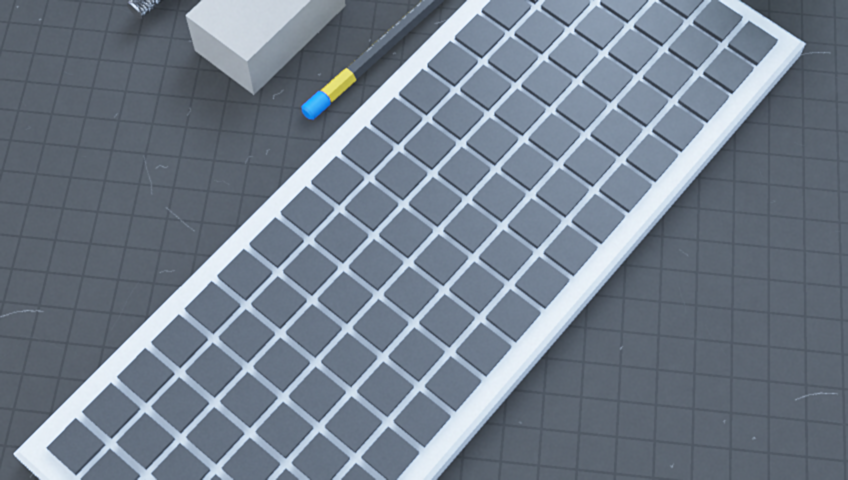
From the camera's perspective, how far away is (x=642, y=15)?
61.1cm

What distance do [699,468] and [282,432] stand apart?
16.5cm

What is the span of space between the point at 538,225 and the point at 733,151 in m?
0.101

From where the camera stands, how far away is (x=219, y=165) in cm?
59.7

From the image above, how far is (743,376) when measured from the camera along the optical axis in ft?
1.830

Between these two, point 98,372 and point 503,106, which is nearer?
point 98,372

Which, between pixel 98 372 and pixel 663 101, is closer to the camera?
pixel 98 372

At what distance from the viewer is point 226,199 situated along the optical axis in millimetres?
590

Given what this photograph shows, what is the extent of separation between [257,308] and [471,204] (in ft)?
0.328

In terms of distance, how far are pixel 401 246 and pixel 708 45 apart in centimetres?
16.7

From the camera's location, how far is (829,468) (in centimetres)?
54.2

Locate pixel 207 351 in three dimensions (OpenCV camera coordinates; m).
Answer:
(-0.086, 0.044, 0.543)

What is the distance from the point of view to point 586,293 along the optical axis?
0.559 meters

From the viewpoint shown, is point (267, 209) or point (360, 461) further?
point (267, 209)

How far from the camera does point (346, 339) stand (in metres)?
0.545

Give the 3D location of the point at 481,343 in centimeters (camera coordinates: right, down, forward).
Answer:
(2.3, 4.1, 54.5)

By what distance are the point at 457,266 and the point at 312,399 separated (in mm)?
81

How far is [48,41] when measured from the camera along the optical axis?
62.3 centimetres

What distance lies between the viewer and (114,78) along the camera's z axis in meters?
0.615

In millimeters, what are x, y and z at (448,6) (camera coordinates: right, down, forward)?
(11, -108, 633)
